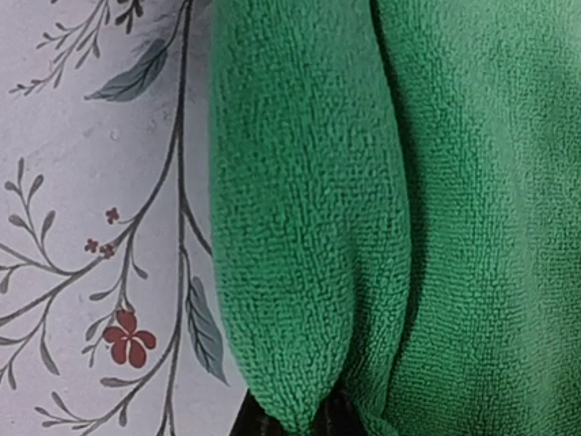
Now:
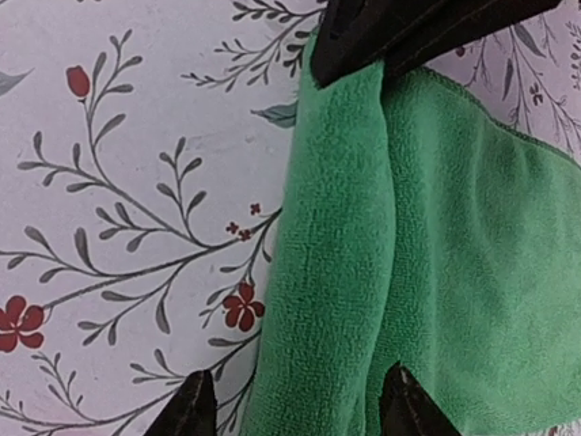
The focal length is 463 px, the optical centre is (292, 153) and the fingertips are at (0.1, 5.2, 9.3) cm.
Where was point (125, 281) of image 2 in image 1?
[7, 324]
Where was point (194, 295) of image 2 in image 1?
[71, 331]
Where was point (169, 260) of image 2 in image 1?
[37, 295]
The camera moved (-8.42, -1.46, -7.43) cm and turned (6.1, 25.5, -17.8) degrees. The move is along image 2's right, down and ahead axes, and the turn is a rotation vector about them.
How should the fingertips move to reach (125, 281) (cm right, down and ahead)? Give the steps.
Match in image 1: (7, 324)
Lens distortion: too large to triangulate
Estimated depth ≈ 13.3 cm
Right of the camera ≈ -5.2 cm
Down from the camera ≈ 4.0 cm
Offset = (right, down, depth) - fingertips = (-5.2, 4.0, 13.3) - (0.1, 5.2, 9.3) = (-5.3, -1.2, 4.0) cm
Between the fingers? no
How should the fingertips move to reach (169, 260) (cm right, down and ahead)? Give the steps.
Match in image 1: (37, 295)
Lens distortion: too large to triangulate
Estimated depth ≈ 14.0 cm
Right of the camera ≈ -3.9 cm
Down from the camera ≈ 3.4 cm
Offset = (right, down, depth) - fingertips = (-3.9, 3.4, 14.0) - (0.1, 5.2, 9.3) = (-4.0, -1.8, 4.7) cm
Between the fingers? no
